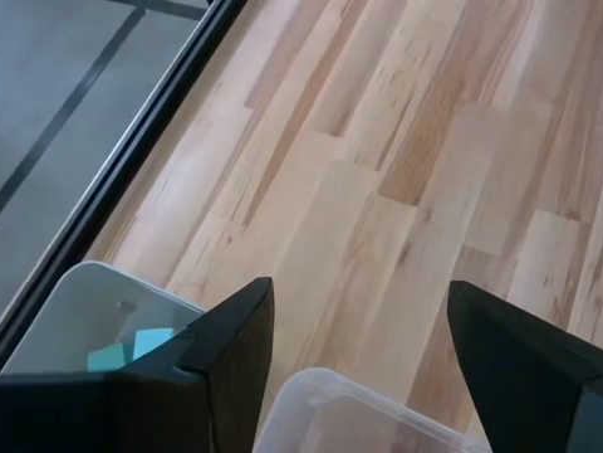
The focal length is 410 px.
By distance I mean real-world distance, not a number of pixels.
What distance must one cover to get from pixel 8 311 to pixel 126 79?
1.63 meters

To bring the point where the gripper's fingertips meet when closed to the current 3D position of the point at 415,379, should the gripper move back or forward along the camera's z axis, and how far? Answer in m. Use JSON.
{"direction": "forward", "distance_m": 0.182}

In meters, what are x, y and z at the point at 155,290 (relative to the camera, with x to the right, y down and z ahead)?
(-0.099, 0.043, 0.285)

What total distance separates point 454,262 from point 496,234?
4.2 centimetres

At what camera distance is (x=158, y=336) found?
301mm

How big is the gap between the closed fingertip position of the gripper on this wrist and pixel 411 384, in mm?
214

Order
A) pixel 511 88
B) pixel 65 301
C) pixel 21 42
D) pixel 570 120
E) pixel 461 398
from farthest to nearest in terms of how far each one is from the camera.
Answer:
pixel 21 42
pixel 511 88
pixel 570 120
pixel 65 301
pixel 461 398

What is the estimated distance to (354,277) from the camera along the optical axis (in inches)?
13.02

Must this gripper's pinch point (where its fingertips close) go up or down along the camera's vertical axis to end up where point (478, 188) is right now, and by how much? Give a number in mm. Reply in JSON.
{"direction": "up", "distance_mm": 53}

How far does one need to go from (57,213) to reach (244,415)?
175.9 centimetres

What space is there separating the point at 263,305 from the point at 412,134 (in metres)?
0.32

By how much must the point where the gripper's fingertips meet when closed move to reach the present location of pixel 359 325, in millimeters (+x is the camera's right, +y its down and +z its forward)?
(26, 57, 207)

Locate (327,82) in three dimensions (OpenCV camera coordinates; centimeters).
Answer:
(2.7, -14.7, 41.6)

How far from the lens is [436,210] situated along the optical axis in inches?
13.20

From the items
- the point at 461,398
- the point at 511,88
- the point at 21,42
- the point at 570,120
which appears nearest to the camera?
the point at 461,398

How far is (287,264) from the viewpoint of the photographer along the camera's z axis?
350mm

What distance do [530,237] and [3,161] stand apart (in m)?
2.05

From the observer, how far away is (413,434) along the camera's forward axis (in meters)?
0.28

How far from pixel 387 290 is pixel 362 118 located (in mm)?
169

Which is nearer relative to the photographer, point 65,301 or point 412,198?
point 65,301

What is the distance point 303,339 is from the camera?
322 millimetres

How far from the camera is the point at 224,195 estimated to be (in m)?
0.39

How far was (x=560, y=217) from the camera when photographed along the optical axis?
12.08 inches

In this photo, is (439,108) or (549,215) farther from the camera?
(439,108)

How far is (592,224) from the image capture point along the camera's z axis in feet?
0.98

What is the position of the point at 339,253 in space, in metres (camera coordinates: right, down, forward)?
(0.033, 0.023, 0.342)

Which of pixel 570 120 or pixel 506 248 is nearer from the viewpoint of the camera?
pixel 506 248
